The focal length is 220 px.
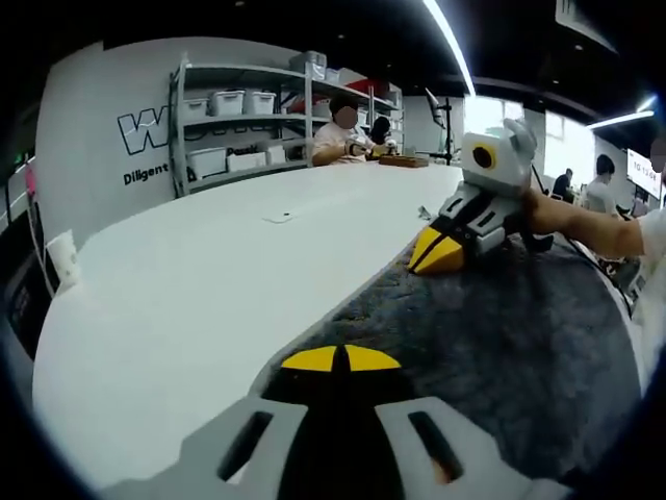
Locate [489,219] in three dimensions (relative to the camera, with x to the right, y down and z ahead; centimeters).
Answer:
(14.7, -2.8, 17.3)

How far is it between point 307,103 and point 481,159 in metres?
2.575

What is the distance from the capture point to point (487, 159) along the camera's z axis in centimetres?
16.3

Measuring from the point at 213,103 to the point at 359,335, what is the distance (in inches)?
88.09

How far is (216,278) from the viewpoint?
0.649ft

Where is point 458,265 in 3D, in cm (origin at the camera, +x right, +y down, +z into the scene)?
(11.2, 1.5, 18.0)

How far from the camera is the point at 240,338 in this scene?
13.2 centimetres

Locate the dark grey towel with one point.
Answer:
[520,344]

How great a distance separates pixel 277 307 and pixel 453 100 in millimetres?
6829

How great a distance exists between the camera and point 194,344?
4.75 inches

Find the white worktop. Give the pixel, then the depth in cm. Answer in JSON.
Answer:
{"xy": [198, 281], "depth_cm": 19.1}

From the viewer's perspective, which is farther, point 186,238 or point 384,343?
point 186,238

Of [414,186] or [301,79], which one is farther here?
[301,79]

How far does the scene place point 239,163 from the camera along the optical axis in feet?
6.580

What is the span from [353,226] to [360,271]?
0.392 feet

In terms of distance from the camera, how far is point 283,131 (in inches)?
108.45

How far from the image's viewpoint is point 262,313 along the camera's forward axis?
6.16 inches

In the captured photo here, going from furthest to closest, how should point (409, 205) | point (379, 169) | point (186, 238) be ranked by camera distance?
point (379, 169) → point (409, 205) → point (186, 238)

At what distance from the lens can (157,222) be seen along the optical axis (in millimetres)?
401
